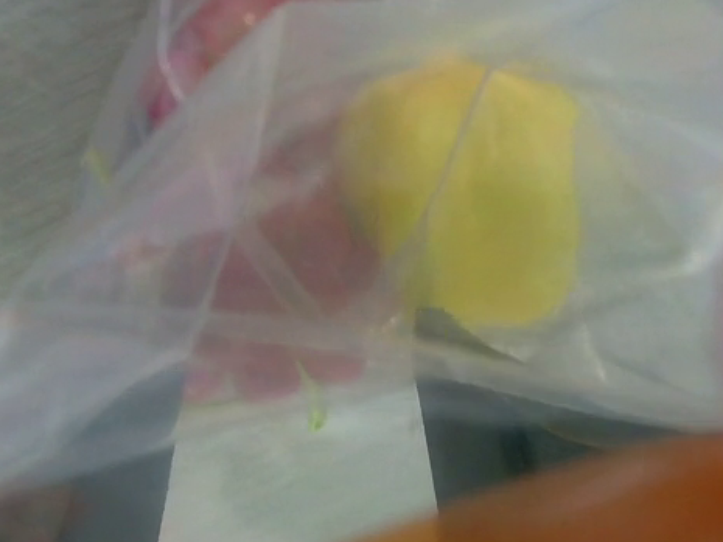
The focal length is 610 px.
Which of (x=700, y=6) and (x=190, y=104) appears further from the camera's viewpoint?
(x=700, y=6)

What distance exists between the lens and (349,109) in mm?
165

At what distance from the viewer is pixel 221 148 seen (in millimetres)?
155

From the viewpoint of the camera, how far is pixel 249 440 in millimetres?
207

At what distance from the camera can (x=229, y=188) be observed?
15.8 cm

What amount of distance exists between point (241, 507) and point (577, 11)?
7.83 inches

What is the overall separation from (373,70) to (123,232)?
0.080 metres

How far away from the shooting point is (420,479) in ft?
0.786

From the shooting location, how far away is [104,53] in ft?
0.491

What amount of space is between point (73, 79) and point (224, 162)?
4.4 cm

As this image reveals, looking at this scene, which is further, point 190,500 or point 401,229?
point 190,500

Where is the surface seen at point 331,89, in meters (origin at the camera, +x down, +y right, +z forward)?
(-0.049, -0.008, 0.163)

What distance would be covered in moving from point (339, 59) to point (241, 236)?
55mm

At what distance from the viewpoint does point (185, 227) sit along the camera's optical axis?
15.6cm

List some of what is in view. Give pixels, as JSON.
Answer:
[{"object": "yellow fruit", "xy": [476, 194]}, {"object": "strip", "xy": [569, 538]}]

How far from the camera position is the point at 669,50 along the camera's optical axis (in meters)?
0.203

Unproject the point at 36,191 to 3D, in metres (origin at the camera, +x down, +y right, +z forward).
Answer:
(-0.021, -0.087, 0.156)
